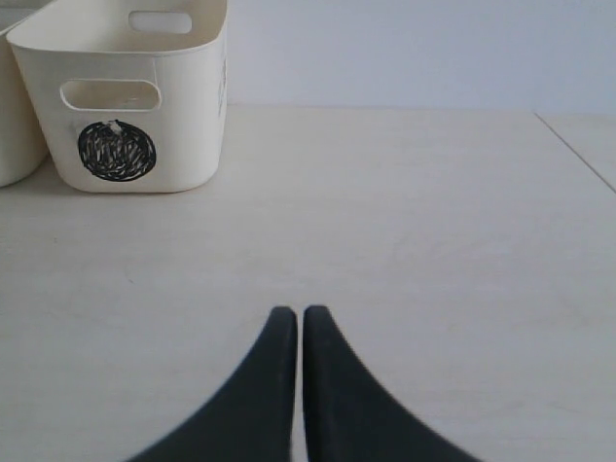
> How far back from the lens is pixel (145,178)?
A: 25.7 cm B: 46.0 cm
B: 46.0 cm
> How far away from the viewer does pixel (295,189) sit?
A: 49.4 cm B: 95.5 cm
A: 49.4 cm
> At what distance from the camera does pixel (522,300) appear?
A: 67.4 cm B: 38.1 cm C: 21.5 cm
B: 38.1 cm
